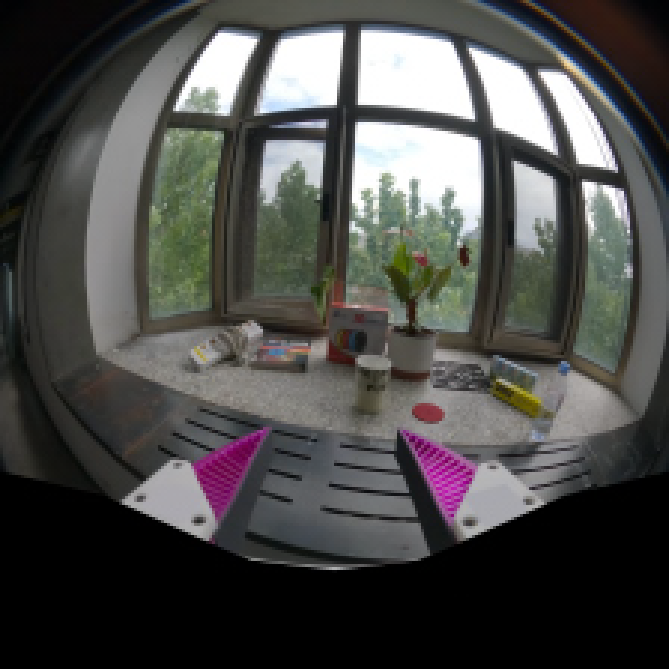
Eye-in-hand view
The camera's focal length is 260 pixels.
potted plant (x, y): (413, 300)
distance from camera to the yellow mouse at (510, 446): Not visible.
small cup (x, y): (374, 383)
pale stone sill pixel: (180, 377)
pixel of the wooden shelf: Not in this picture.
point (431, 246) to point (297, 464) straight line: 41.0 in.
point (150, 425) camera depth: 18.9 in.
